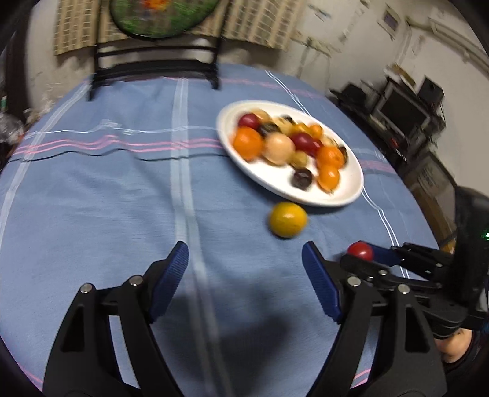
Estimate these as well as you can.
Input: Can you measure the cloth at (130,173) to the yellow fruit at (287,219) in inches? No need to be exact.
Output: 7
